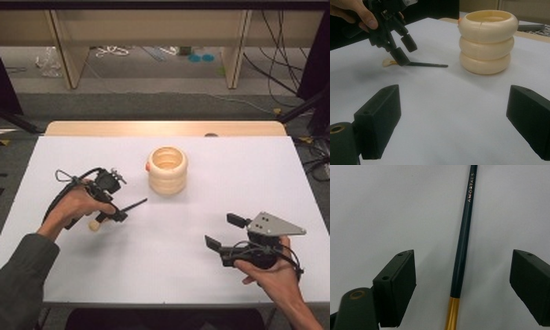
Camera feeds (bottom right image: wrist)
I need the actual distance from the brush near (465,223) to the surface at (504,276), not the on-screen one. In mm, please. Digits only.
50
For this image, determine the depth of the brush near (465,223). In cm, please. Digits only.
12.2
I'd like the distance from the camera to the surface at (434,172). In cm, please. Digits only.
12.8
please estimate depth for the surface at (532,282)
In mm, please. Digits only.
73
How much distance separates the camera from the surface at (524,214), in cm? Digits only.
12.0
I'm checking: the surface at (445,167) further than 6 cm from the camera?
yes
